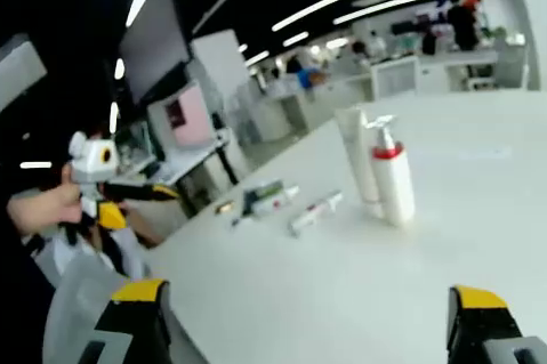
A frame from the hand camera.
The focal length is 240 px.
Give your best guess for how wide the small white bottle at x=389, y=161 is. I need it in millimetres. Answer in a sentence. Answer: In reality, the small white bottle at x=389, y=161 is 51 millimetres wide.
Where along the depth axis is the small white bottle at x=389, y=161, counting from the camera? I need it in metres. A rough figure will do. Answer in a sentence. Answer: The small white bottle at x=389, y=161 appears at a camera distance of 0.31 metres.
